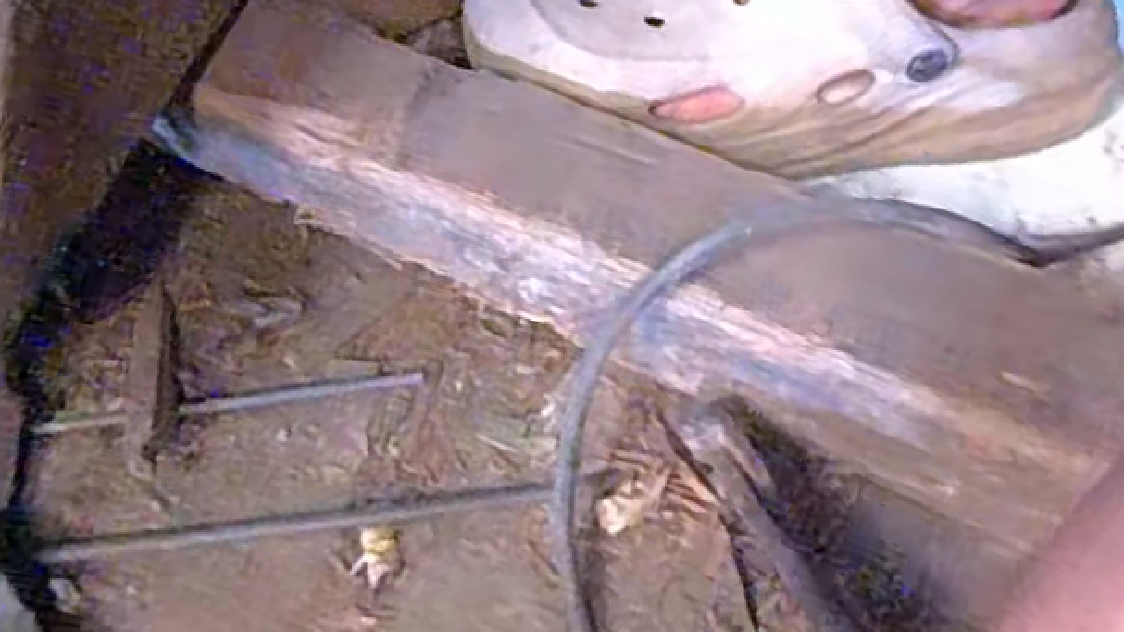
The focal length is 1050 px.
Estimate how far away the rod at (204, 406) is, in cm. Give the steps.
Opposite edges: (35, 427), (425, 378)
Actual size ≈ 14.1 cm
Apparent size = √((425 - 35)² + (427 - 378)²) = 393 px
Depth = focal length · actual size / apparent size = 1050 · 14.1 / 393 = 37.7 cm
